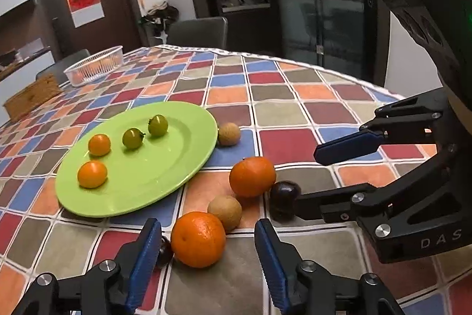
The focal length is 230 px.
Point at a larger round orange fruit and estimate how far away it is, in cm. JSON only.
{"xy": [198, 236], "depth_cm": 14.2}
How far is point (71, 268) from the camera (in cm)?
16.7
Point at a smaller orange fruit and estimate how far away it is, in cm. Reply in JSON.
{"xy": [93, 173], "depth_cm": 22.8}
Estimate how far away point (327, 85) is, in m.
0.35
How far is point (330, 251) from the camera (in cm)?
14.4
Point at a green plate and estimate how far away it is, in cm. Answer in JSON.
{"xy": [146, 173], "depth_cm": 24.4}
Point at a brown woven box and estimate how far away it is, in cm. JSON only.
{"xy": [40, 91], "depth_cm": 68.3}
